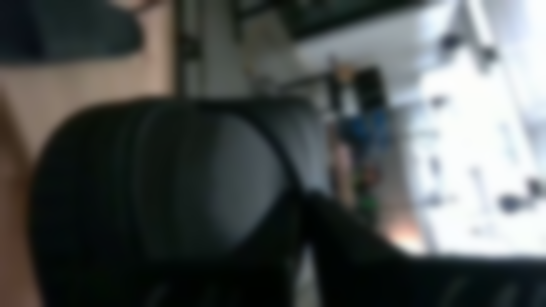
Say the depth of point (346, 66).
About 11.0 ft.
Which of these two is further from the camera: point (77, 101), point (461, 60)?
Point (461, 60).
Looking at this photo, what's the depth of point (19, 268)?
About 1.0 ft.
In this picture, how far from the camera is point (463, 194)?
About 13.5 ft.
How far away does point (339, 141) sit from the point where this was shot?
About 10.5 ft.
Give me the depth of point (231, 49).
About 9.9 ft.
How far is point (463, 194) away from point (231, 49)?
About 12.7 ft.
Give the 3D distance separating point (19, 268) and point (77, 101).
About 0.7 ft.
